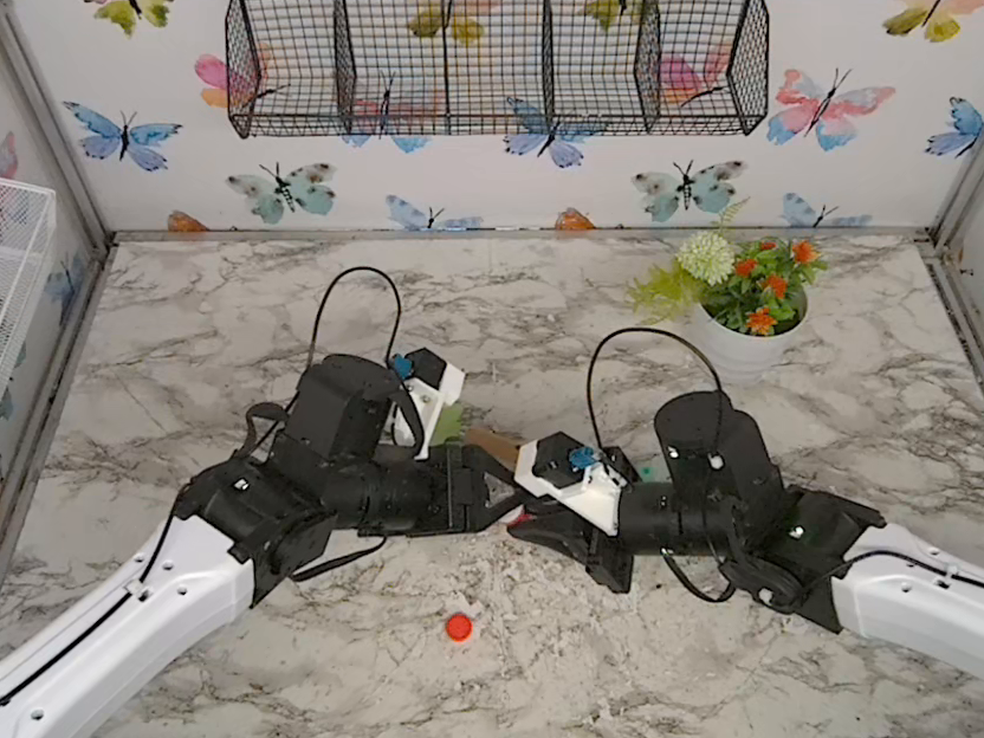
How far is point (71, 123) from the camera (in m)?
1.124
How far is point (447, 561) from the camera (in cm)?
93.4
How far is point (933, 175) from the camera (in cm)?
119.4
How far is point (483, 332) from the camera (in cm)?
113.6
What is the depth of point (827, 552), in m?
0.576
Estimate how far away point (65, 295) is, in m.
1.217
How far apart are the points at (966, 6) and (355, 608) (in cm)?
94.5
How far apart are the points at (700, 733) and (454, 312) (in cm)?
56.3
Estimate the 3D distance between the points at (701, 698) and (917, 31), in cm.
78.3
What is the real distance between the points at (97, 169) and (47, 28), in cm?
20.6
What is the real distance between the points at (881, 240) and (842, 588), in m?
0.803
